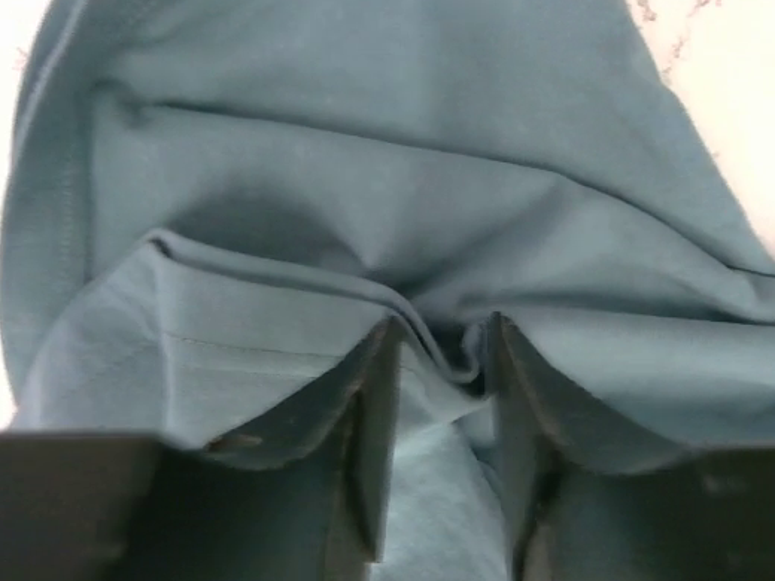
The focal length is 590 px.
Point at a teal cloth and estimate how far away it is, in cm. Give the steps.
Position in the image: (310, 119)
Endpoints: (0, 257), (769, 257)
Apparent size = 769 - 0 = 769 px
Actual size ≈ 20.6 cm
Depth = focal length × actual size / apparent size = 590 × 20.6 / 769 = 15.8 cm
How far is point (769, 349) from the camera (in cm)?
15.3
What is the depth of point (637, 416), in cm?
16.8
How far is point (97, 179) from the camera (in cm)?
15.8
